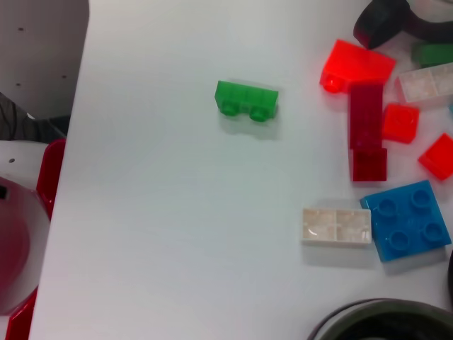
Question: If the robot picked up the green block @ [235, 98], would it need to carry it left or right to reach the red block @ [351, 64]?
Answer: right

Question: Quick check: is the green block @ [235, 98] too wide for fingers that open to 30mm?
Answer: No.

